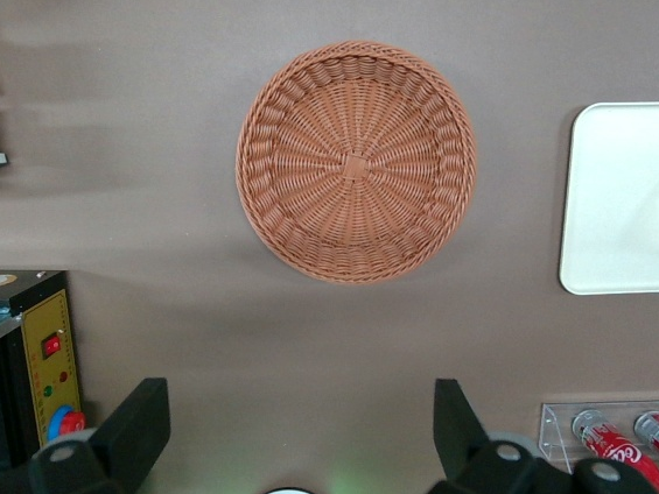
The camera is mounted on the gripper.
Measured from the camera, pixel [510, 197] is 24.1 in away.
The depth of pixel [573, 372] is 26.6 in.
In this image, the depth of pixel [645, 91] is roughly 22.9 in.
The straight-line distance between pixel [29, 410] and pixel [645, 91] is 34.7 in.
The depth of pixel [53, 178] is 23.7 in.
